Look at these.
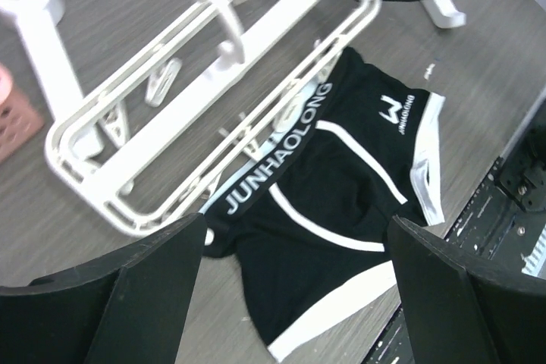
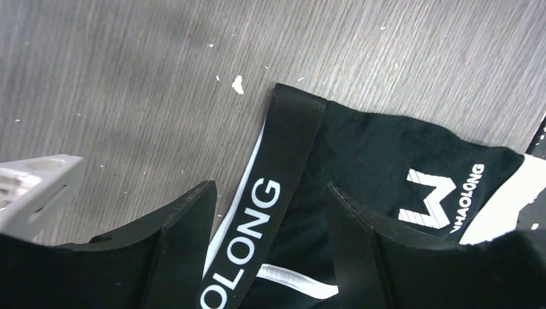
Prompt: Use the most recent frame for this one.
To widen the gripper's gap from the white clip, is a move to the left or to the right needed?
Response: Right.

